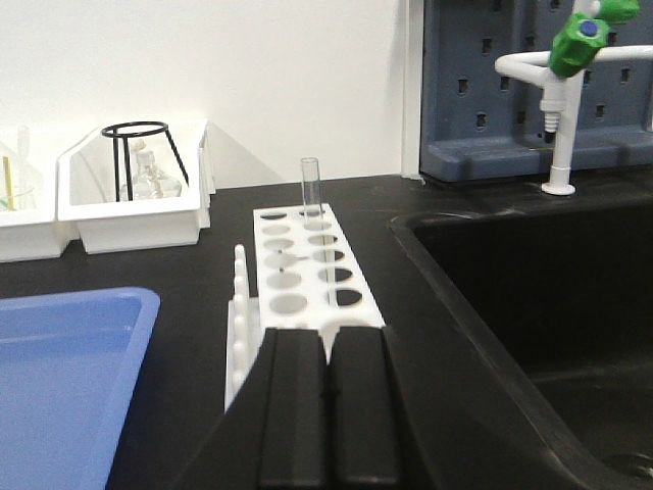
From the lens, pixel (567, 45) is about 47.5 centimetres away.
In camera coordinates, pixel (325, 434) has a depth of 8.2 centimetres.
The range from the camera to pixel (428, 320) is 46.1 centimetres.
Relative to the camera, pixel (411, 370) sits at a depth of 9.9 centimetres.
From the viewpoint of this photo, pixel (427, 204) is 72.7 centimetres away.
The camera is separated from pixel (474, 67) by 79.4 centimetres.
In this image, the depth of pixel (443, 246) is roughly 68.6 centimetres.
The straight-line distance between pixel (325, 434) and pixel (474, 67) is 80.1 centimetres.
